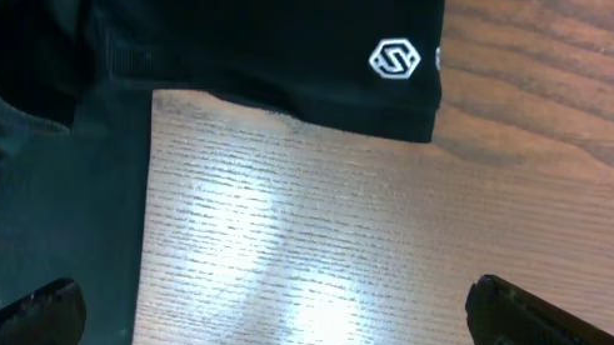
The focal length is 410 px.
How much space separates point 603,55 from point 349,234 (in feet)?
0.437

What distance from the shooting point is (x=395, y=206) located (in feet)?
0.644

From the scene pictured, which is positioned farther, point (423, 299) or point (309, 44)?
point (423, 299)

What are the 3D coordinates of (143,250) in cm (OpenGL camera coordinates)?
(-8.2, -3.9, -19.8)

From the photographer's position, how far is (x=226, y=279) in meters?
0.205

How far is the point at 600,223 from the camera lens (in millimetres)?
202

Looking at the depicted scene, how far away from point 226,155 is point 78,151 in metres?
0.066

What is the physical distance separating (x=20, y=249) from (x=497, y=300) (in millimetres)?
198

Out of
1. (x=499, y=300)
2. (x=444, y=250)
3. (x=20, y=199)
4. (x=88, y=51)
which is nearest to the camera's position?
(x=499, y=300)

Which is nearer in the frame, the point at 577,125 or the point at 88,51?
the point at 88,51

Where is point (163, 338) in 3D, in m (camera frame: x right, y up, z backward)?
(-0.077, -0.089, -0.215)

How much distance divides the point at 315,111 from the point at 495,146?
0.276 ft

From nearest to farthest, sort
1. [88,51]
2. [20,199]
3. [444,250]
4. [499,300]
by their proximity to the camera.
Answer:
[499,300] < [88,51] < [20,199] < [444,250]

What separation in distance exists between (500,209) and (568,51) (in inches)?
2.92

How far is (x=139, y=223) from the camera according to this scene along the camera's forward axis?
19.2 centimetres

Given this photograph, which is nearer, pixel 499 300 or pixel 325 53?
pixel 499 300

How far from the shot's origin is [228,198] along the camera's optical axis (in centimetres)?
19.2

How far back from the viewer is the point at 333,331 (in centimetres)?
21.7

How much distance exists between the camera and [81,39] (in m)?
0.145

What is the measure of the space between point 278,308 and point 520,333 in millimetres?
148

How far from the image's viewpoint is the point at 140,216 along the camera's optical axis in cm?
19.1

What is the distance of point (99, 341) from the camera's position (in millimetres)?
206

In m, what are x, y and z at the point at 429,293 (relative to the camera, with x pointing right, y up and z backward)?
(0.061, -0.061, -0.212)
